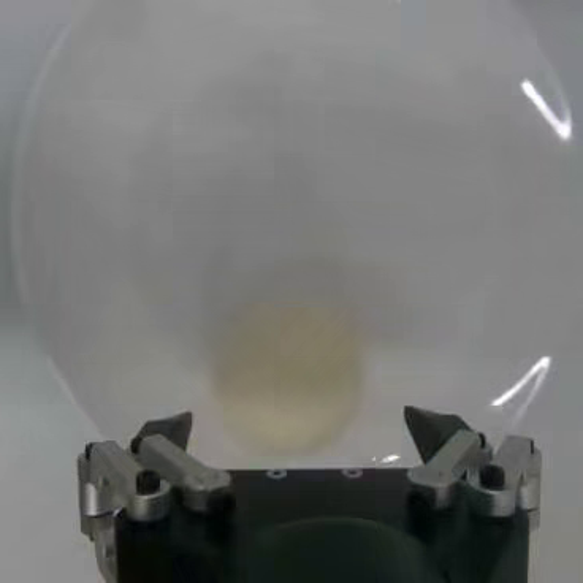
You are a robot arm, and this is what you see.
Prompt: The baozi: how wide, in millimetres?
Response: About 85 mm.

